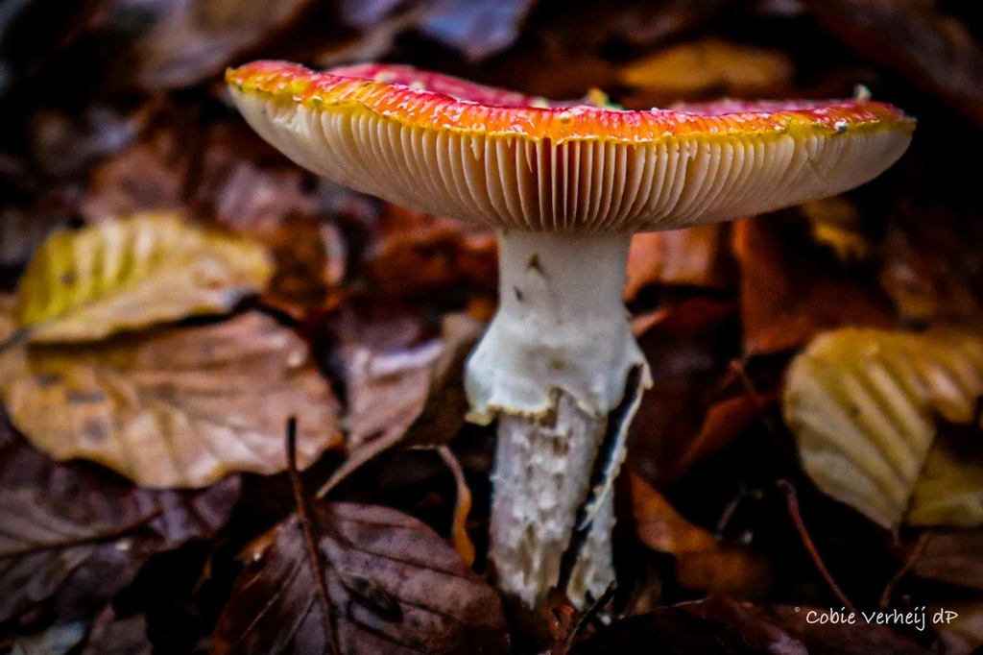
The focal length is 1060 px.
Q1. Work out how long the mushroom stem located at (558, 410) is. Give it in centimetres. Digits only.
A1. 7.5

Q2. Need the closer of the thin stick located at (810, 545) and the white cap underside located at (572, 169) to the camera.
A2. white cap underside

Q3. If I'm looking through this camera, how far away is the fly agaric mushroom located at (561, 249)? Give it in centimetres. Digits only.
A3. 20.3

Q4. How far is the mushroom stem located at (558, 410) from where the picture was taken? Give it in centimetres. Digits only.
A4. 21.3

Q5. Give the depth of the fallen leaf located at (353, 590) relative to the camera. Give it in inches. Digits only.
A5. 8.0

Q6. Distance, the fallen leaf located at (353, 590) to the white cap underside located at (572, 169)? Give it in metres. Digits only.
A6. 0.091

